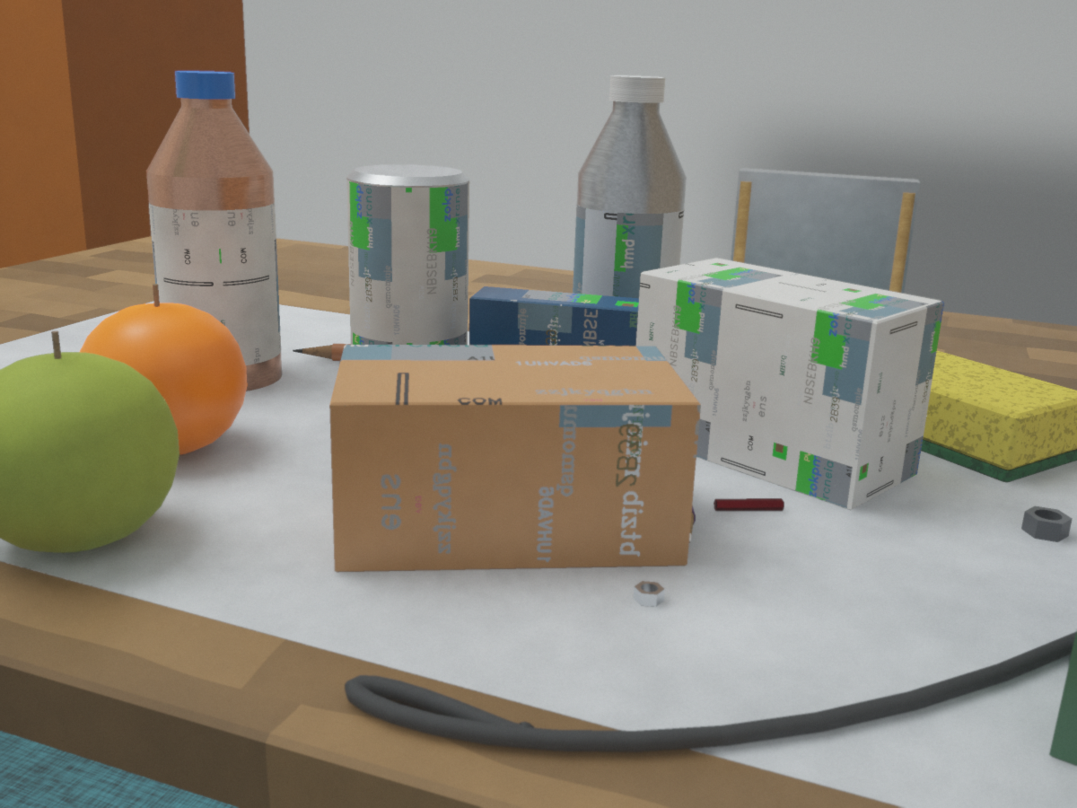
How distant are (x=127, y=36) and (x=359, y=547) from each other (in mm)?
1317

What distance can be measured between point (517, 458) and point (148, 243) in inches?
28.73

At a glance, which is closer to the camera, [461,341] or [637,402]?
[637,402]

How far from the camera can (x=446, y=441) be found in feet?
1.27

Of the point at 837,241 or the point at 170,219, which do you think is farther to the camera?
the point at 837,241

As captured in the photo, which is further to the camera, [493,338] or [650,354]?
[493,338]

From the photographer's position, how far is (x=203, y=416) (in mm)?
478

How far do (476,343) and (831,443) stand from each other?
19.2 centimetres

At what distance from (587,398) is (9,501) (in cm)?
20.5

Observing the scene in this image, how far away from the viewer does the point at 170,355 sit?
467 millimetres

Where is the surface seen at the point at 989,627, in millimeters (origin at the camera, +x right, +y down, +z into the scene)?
(159, 79, 377)

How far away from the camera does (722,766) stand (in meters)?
0.30

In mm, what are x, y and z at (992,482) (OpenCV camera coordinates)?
(215, 37, 506)

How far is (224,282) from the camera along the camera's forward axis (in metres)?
0.57

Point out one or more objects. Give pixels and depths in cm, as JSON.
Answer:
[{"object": "nut", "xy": [1046, 523], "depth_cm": 44.4}]

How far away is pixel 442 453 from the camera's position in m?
0.39

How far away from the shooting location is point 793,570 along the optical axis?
0.41 m

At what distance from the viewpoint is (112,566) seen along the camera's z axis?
39.8 centimetres
